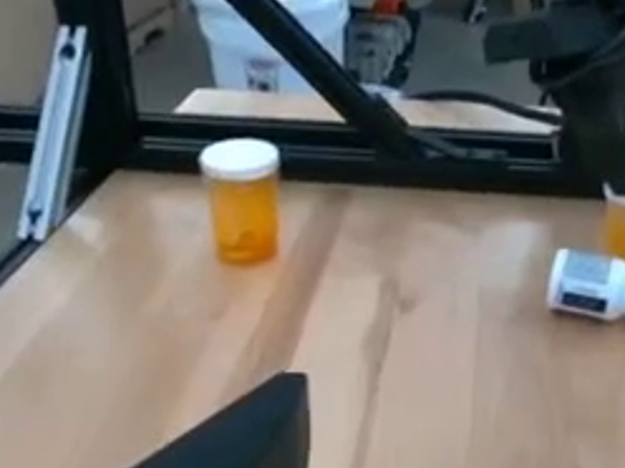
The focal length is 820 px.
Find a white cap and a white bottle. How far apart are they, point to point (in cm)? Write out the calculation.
White cap: at (235, 159), depth ≈ 47.6 cm
White bottle: at (598, 288), depth ≈ 43.8 cm
Gap across the image ≈ 21.5 cm
Depth gap = 47.6 - 43.8 = 3.8 cm
Distance = sqrt(gap across the image^2 + depth gap^2) = sqrt(21.5^2 + 3.8^2) = 21.8 cm
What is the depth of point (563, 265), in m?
0.446
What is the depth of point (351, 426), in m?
0.380
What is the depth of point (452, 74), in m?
3.212
